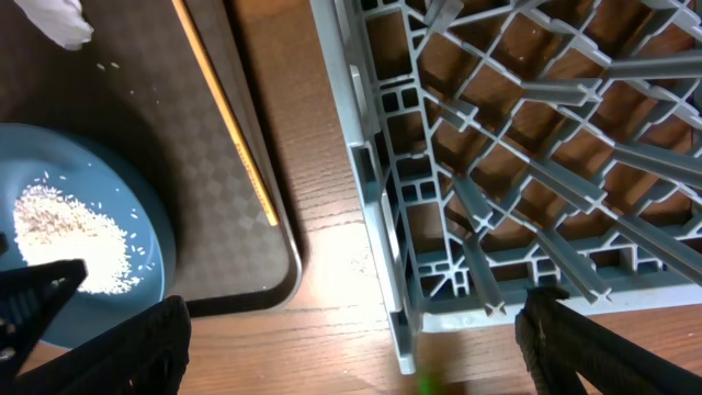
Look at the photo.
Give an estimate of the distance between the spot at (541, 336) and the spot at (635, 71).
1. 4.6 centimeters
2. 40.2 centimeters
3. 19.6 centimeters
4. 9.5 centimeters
3
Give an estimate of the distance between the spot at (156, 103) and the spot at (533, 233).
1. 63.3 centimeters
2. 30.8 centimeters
2
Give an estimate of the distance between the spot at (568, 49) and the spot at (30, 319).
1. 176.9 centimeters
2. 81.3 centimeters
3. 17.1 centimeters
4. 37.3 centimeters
4
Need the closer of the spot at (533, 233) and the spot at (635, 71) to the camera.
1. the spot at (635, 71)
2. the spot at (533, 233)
1
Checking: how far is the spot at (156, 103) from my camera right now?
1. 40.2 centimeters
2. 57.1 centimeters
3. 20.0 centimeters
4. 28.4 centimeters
4
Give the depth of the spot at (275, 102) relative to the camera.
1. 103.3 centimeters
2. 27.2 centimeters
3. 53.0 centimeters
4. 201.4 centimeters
2
